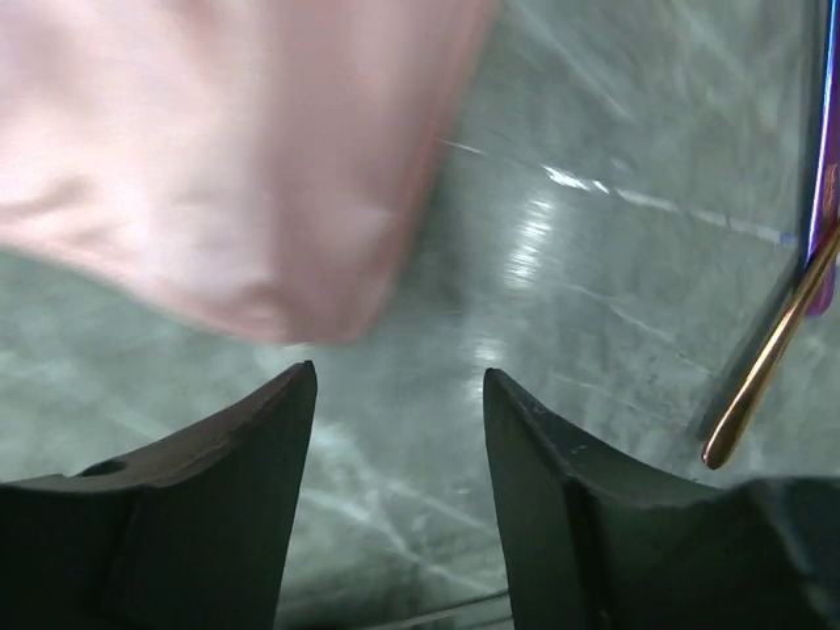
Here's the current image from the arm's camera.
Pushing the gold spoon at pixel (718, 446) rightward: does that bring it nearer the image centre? no
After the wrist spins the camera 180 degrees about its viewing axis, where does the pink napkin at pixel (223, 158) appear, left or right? right
